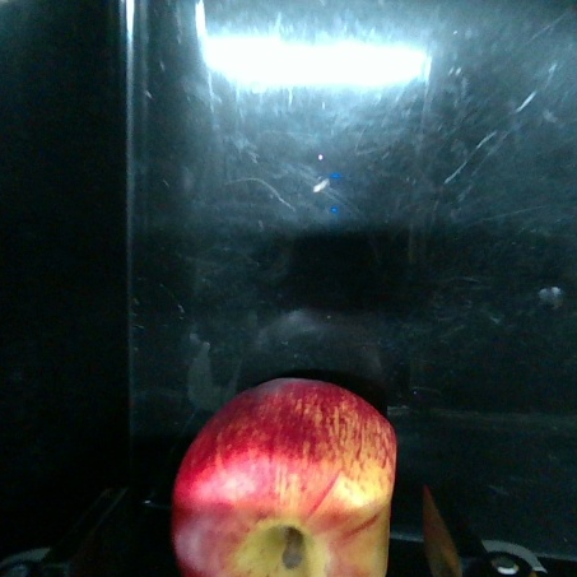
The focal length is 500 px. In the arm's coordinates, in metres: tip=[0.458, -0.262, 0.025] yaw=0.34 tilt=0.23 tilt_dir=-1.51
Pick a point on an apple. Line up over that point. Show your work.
Apple: pixel (285, 515)
Where the gripper would land: (281, 497)
Error right in the image ≈ 0.005 m
Error up in the image ≈ 0.018 m, ignoring height (the point only appears below the landing spot because of the viewpoint)
Image right, in the arm's axes = (cos(yaw), sin(yaw)) = (cos(0.34), sin(0.34)) = (0.943, 0.333)
Image up, in the arm's axes = (-sin(yaw), cos(yaw)) = (-0.333, 0.943)
Move = error right × image right + error up × image up = 0.005 × (0.943, 0.333) + 0.018 × (-0.333, 0.943) = (-0.001, 0.019) m
Goal = tip + move = (0.458, -0.262) + (-0.001, 0.019) = (0.457, -0.243) m
Length of the move = √((-0.001)² + 0.019²) = 0.019 m
Lined up before moving (within 0.02 m)? 0.019 < 0.02, so yes
